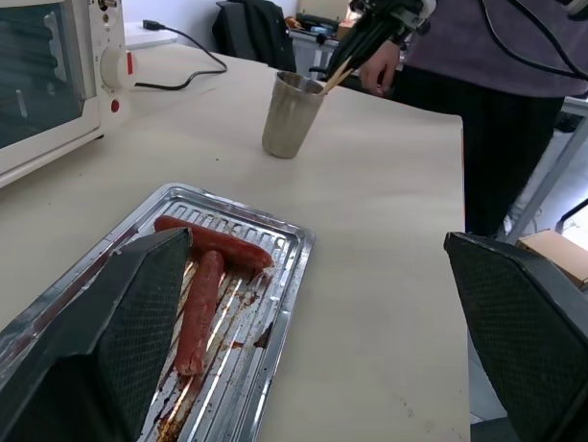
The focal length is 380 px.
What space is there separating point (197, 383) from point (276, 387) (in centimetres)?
4.2

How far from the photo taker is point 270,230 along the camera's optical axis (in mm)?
311

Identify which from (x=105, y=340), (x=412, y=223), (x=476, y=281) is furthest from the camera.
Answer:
(x=412, y=223)

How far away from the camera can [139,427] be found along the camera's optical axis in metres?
0.069

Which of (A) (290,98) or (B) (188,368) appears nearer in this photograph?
(B) (188,368)

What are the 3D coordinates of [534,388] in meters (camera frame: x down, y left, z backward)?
(0.030, -0.043, -0.066)

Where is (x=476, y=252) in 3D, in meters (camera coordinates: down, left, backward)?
(0.007, -0.042, -0.088)

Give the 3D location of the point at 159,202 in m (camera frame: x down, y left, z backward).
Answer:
(-0.016, 0.115, -0.319)

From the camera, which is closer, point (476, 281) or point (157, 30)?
point (476, 281)

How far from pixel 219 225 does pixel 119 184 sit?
0.350 ft

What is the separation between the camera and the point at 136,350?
0.067m

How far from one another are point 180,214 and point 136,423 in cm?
25.3

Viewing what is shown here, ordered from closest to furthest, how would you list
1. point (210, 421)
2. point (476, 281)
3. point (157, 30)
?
1. point (476, 281)
2. point (210, 421)
3. point (157, 30)

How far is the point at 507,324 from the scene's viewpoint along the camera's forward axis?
2.93 inches

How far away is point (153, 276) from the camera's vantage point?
76mm

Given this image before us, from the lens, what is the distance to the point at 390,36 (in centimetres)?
39.4

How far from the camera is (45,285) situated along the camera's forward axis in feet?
0.751

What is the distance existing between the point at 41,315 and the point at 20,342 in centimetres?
1.8

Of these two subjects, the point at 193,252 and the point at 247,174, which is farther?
the point at 247,174

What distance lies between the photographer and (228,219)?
31.4cm

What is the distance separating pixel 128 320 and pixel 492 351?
2.85 inches

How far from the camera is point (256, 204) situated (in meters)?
0.349

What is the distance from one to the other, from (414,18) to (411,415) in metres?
0.356
